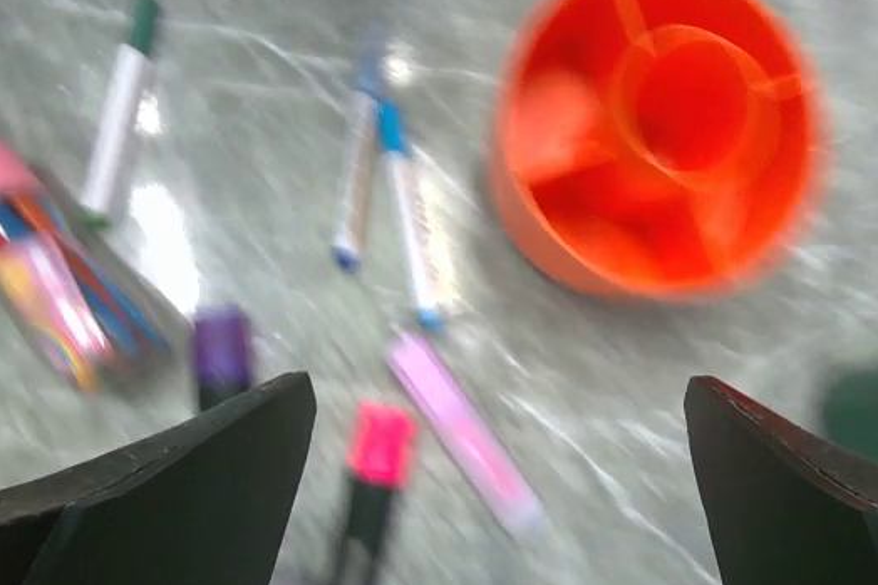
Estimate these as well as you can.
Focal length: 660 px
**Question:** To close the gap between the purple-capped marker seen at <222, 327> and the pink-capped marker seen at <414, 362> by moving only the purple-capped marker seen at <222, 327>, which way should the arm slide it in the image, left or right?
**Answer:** Right

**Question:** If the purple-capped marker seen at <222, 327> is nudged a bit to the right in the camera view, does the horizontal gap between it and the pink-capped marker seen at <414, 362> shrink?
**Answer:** Yes

